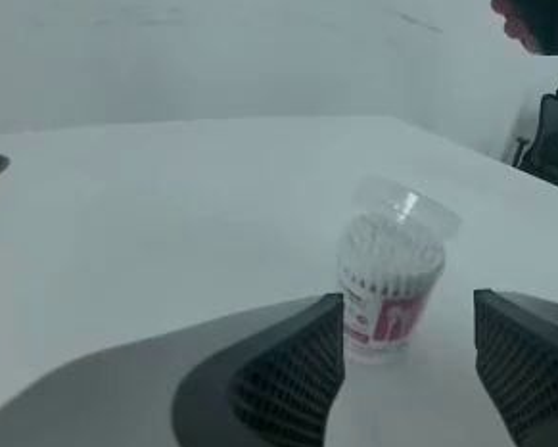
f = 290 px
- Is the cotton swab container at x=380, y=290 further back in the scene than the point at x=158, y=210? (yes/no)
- no
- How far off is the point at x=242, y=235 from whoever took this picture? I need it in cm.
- About 27.5 cm from the camera.
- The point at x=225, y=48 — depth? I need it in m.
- About 0.629 m from the camera.
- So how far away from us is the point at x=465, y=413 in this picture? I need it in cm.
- Roughly 13.5 cm from the viewpoint.
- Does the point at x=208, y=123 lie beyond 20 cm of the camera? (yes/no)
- yes
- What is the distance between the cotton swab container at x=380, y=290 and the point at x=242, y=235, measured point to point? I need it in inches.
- Estimated: 6.3 in.
